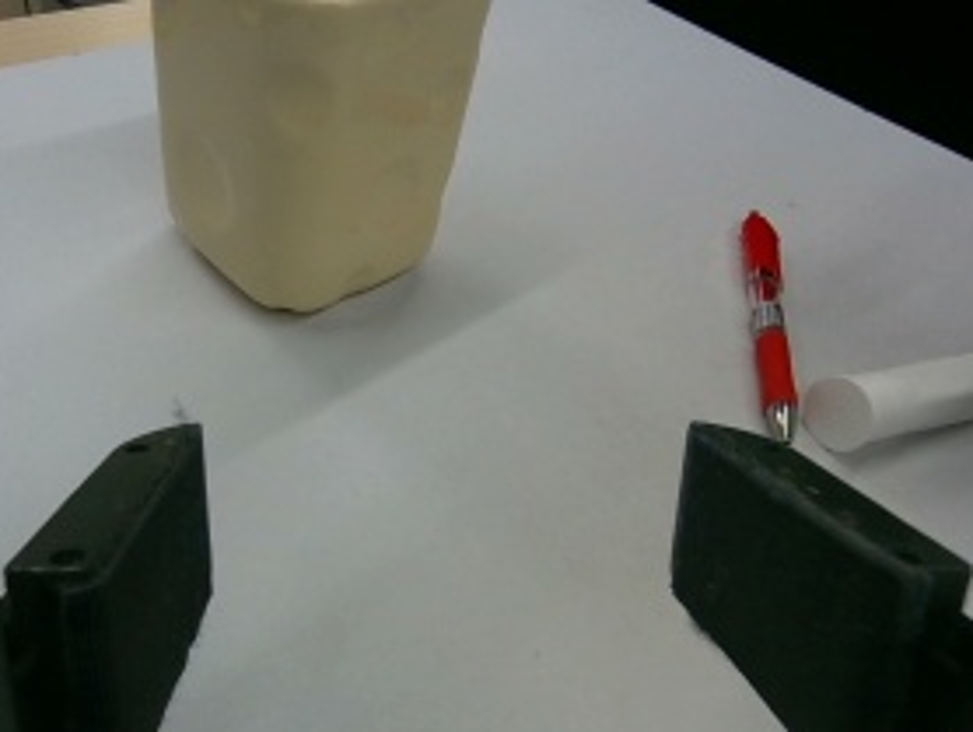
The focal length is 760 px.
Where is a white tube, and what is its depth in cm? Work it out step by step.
Location: (869, 408)
Edges: (911, 367), (922, 429)
Size in pixels = √((922 − 911)² + (429 − 367)²) = 63 px
Real size ≈ 2.2 cm
Distance = focal length × real size ÷ size in pixels = 760 × 2.2 ÷ 63 = 26.5 cm
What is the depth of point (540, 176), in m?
0.37
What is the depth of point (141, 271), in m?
0.28
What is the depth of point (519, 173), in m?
0.38
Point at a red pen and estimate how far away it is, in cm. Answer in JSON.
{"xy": [761, 236], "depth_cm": 34.4}
